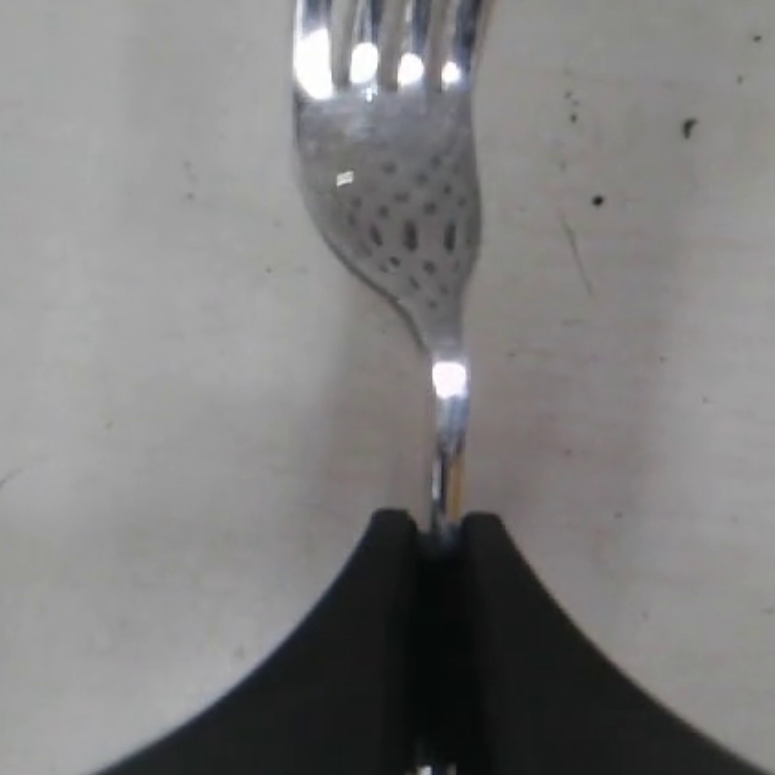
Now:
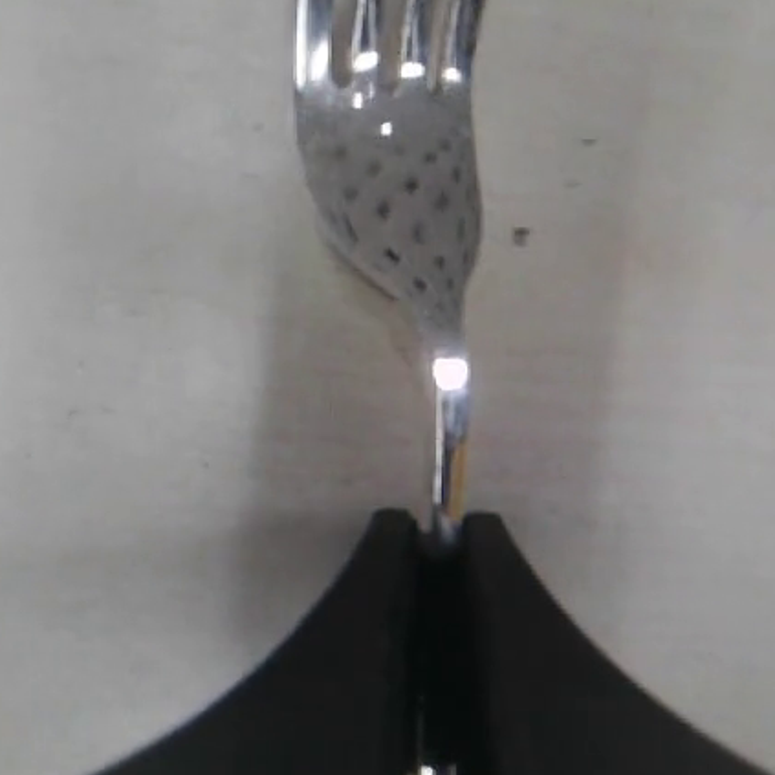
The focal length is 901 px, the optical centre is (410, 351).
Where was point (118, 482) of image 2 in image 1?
[299, 335]
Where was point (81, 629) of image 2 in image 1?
[257, 467]
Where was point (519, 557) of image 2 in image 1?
on the gripper
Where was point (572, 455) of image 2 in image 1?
[722, 344]
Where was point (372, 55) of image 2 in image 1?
moved
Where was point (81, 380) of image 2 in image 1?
[274, 237]
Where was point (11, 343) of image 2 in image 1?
[215, 198]
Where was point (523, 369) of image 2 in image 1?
[683, 258]
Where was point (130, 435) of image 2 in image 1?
[314, 292]
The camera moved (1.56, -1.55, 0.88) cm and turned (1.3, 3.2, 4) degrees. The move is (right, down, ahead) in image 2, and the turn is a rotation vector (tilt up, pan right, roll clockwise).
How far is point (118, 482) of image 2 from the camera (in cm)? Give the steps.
Match in image 1: (299, 335)
Lens distortion: small
Corrected for the turn = (299, 335) rotated by (-1.3, -3.2, -4) degrees = (247, 365)
Shift in x = 247 - 118 = 129 px
Pixels from centre = 247 - 410 = -163 px
Depth = (focal length * move right - pixels from centre * move ahead) / shift = (901 * 1.56 - (-163) * 0.88) / 129 = (1405.56 - (-143.44)) / 129 = 1549 / 129 = 12.0 cm
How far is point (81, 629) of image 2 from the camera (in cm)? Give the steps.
Match in image 1: (257, 467)
Lens distortion: small
Corrected for the turn = (257, 467) rotated by (-1.3, -3.2, -4) degrees = (213, 502)
Shift in x = 213 - 81 = 132 px
Pixels from centre = 213 - 410 = -197 px
Depth = (focal length * move right - pixels from centre * move ahead) / shift = (901 * 1.56 - (-197) * 0.88) / 132 = (1405.56 - (-173.36)) / 132 = 1578.92 / 132 = 12.0 cm
